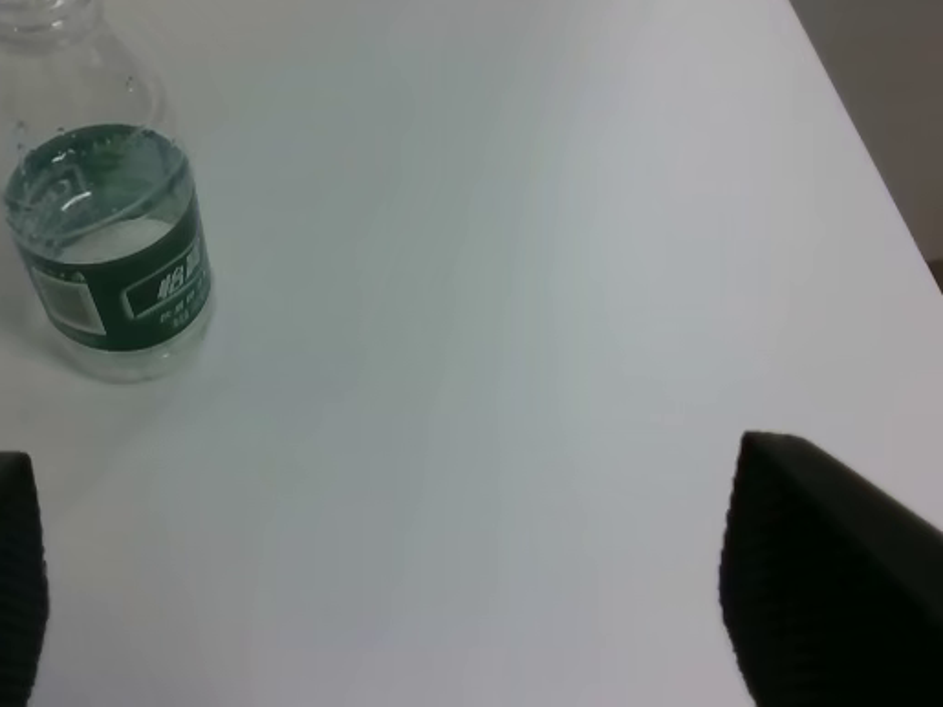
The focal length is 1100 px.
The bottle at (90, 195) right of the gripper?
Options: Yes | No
No
